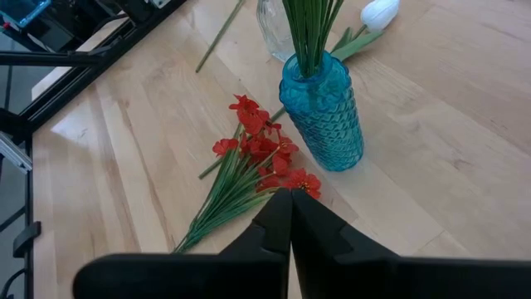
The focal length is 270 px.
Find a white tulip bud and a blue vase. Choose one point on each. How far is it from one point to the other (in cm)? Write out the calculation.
White tulip bud: pixel (375, 17), depth ≈ 32.1 cm
Blue vase: pixel (318, 95), depth ≈ 18.6 cm
Offset across the image ≈ 15.5 cm
Depth offset = 32.1 − 18.6 = 13.5 cm
Total distance = √(offset across the image² + depth offset²) = √(15.5² + 13.5²) = 20.6 cm
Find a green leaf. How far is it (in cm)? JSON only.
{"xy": [354, 46], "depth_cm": 32.5}
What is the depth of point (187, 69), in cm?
46.2
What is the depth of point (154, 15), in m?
0.558
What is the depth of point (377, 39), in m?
0.334
